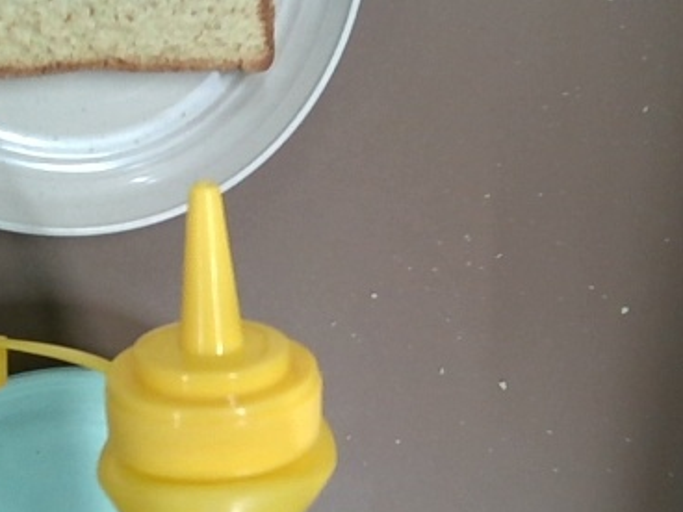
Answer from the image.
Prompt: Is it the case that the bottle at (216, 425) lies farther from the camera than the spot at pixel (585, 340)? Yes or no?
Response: No.

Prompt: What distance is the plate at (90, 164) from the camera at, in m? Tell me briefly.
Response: Roughly 0.259 meters from the viewpoint.

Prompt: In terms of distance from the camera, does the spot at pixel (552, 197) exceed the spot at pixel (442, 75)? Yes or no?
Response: Yes.

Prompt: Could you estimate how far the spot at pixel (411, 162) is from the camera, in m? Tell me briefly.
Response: Somewhere near 0.332 meters.

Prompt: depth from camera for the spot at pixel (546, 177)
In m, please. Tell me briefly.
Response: 0.370 meters.

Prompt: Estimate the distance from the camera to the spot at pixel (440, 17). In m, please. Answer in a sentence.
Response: Its depth is about 0.313 meters.

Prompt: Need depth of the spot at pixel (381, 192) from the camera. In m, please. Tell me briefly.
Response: 0.331 meters.

